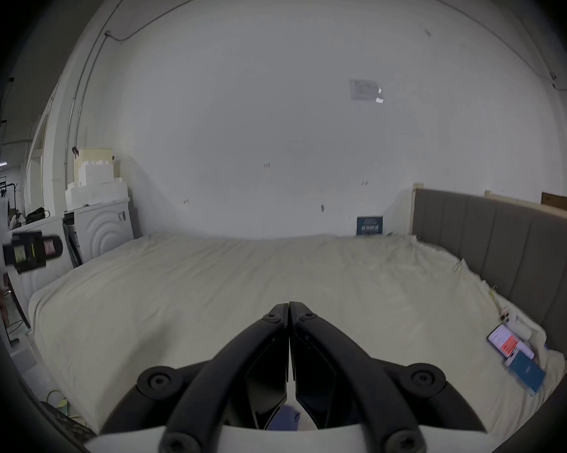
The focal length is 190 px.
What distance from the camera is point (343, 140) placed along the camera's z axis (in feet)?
3.360

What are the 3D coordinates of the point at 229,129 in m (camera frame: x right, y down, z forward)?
(-0.371, -0.650, 1.107)

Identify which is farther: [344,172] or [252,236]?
[252,236]

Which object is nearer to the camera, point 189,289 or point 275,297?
point 275,297

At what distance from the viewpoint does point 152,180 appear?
4.221 ft

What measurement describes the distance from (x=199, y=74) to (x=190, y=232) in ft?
4.144

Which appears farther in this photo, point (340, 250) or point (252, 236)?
point (252, 236)

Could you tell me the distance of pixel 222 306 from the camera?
1.623 ft

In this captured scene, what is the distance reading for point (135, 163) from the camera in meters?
1.277

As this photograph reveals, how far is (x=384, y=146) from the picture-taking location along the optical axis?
988 mm

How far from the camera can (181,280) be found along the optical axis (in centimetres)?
63.2

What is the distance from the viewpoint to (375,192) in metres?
1.066

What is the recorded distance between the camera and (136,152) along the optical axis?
125.1cm

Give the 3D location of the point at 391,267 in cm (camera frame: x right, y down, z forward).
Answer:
(41.6, 16.0, 62.8)

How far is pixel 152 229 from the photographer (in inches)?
54.73

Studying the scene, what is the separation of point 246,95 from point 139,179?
45.96 inches

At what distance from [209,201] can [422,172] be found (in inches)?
58.67

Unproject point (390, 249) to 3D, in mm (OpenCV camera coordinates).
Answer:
(512, 111, 792)

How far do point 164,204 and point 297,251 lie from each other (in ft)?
3.809

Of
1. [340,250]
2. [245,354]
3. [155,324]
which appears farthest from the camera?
[340,250]

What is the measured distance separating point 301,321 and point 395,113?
1.352 m

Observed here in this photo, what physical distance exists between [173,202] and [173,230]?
0.227 meters

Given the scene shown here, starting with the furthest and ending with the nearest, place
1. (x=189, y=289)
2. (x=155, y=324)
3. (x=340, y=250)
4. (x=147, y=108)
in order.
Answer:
(x=147, y=108) > (x=340, y=250) > (x=189, y=289) > (x=155, y=324)
